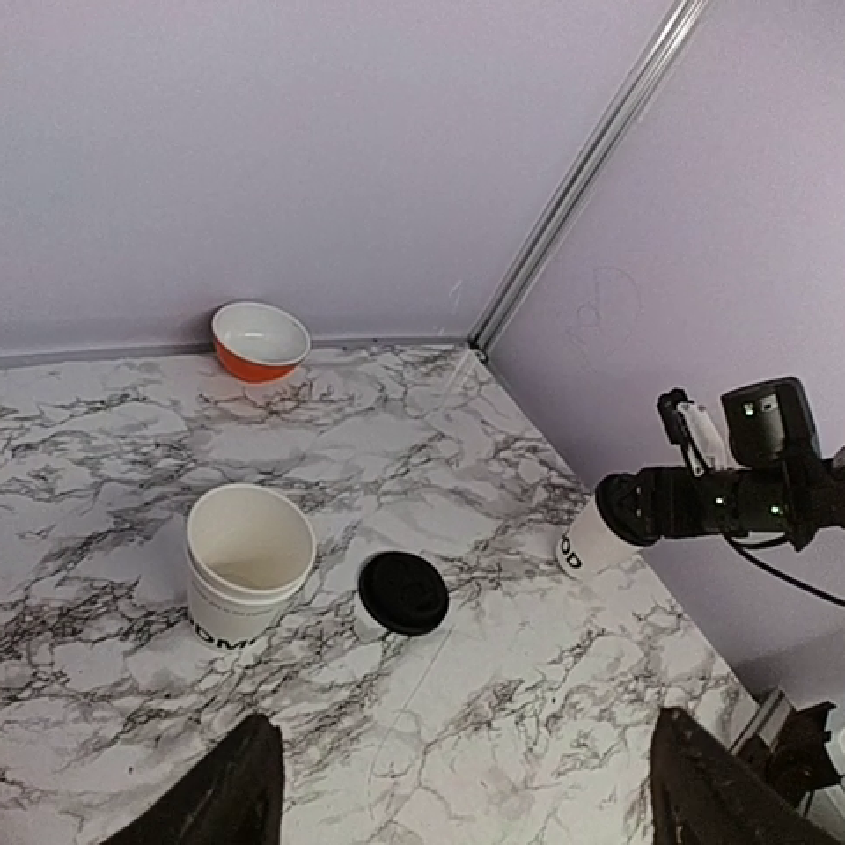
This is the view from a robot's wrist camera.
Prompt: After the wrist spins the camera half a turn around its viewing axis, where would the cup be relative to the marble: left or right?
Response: Left.

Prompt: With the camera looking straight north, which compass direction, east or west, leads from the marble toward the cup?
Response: East.

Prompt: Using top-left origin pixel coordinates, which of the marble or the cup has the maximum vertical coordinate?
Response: The marble.

